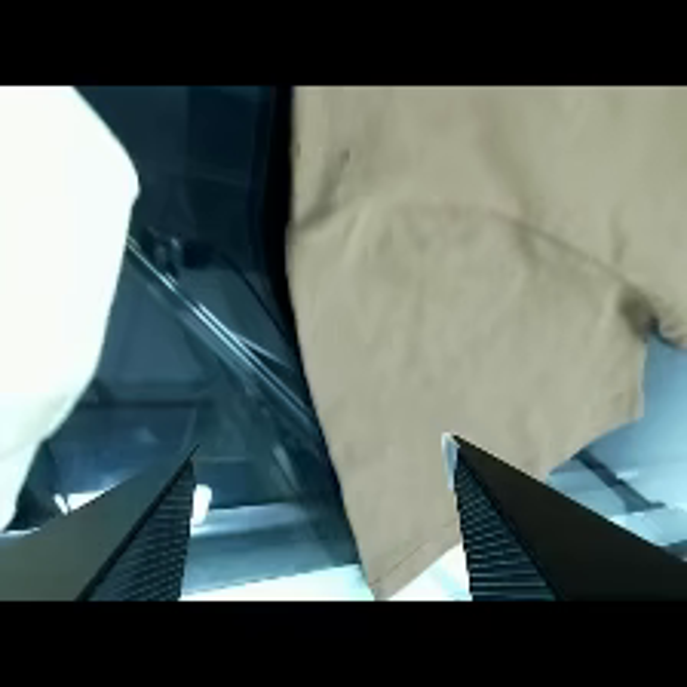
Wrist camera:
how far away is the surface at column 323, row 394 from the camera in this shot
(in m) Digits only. 0.27
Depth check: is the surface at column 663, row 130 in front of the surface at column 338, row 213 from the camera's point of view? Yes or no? No
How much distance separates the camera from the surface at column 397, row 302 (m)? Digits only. 0.27
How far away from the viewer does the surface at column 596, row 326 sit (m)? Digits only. 0.35
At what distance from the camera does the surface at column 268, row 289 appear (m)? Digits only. 0.24
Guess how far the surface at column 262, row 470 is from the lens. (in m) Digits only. 0.28
